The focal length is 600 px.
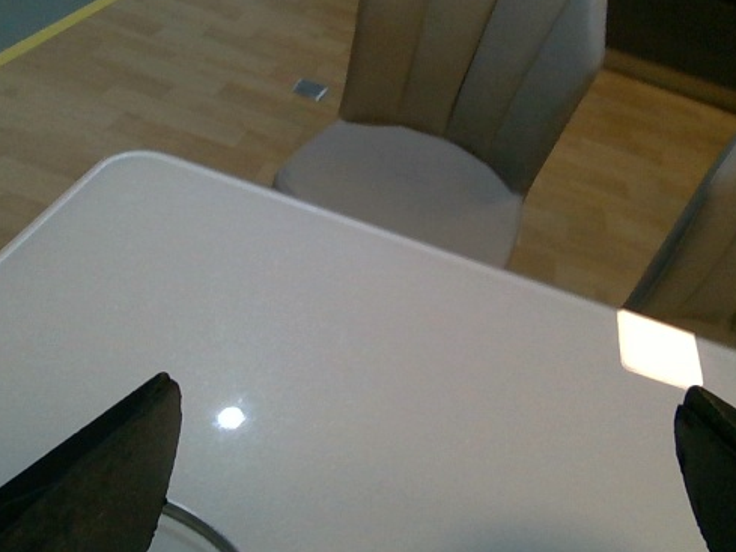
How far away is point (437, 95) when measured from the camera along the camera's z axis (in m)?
1.330

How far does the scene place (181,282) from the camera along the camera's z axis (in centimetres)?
51.7

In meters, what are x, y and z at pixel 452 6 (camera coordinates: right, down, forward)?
(0.172, -0.549, 1.217)

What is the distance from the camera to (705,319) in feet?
3.593

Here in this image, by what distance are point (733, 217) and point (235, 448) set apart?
854 millimetres

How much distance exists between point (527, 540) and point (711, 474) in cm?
37.3

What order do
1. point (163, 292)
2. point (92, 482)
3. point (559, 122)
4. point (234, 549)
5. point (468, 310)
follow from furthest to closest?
point (559, 122), point (468, 310), point (163, 292), point (234, 549), point (92, 482)

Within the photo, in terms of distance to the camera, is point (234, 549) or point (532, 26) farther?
point (532, 26)

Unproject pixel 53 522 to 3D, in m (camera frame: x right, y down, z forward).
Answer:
(-0.035, 0.028, 0.067)

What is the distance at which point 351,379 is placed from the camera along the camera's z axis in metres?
0.488

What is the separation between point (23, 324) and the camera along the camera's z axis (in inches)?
17.74

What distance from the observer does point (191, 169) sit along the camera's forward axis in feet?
2.035

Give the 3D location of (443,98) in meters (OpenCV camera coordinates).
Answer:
(0.167, -0.395, 1.334)

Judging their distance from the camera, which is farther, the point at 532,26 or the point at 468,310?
the point at 532,26

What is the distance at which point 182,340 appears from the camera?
0.476m

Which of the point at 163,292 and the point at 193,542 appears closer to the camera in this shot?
the point at 193,542

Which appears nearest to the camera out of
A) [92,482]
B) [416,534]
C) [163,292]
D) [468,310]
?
[92,482]

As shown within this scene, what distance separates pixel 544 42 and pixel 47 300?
103.2cm

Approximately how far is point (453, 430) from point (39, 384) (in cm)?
30.7

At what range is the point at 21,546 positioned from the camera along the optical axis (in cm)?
6.3

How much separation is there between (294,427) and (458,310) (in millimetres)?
204

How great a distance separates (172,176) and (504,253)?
69.8 centimetres

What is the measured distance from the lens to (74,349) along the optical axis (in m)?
0.446
